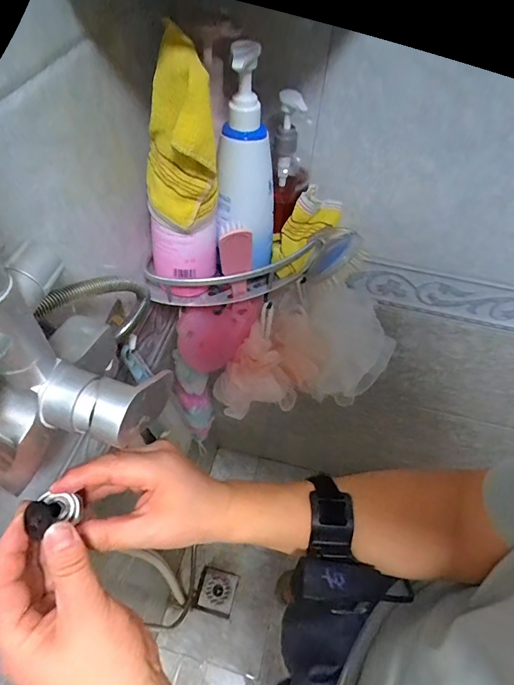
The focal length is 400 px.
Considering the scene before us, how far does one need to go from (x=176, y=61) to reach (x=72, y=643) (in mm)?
393

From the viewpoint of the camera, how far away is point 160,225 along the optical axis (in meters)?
0.403

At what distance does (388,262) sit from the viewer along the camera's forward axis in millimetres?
554

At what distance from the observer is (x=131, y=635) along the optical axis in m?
0.245

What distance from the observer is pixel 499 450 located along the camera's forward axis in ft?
2.945

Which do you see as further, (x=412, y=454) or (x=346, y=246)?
(x=412, y=454)

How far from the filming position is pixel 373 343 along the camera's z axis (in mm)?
552

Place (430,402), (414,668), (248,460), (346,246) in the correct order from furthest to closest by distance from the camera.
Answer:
(248,460)
(430,402)
(346,246)
(414,668)

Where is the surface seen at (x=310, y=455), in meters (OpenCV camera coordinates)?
(0.166, 0.349, 1.214)

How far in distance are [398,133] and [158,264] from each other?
0.284 m

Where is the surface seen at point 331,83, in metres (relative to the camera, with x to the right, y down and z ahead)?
(0.079, -0.277, 0.422)

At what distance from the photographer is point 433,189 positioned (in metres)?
0.439

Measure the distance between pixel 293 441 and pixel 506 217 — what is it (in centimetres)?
84.1

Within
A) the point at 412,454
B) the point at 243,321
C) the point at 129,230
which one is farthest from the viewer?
the point at 412,454

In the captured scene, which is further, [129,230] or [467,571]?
[129,230]

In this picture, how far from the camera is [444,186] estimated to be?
0.432 m

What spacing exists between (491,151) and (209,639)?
48.79 inches

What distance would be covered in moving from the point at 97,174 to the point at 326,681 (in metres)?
0.531

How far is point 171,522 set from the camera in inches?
11.87

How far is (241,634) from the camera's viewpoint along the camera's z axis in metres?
1.066

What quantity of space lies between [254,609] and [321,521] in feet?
3.214

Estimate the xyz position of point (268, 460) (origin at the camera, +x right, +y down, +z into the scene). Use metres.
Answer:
(0.037, 0.390, 1.309)

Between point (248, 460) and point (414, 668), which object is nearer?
point (414, 668)
